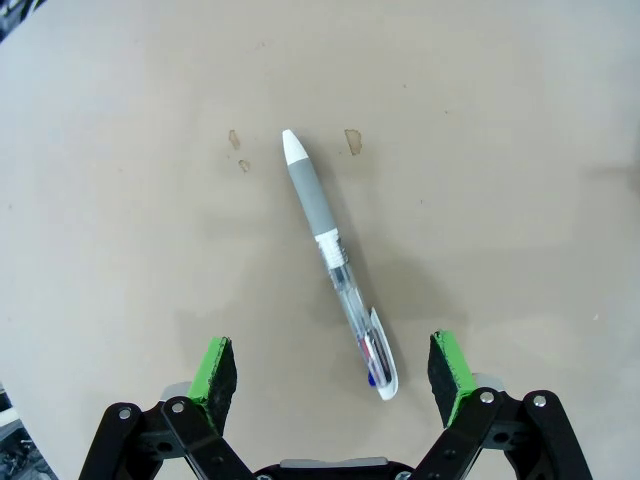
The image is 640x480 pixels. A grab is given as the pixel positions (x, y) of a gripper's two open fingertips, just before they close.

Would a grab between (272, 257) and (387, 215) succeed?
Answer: Yes

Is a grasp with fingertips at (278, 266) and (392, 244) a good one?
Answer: Yes

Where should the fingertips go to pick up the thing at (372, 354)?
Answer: [[310, 283], [374, 260]]

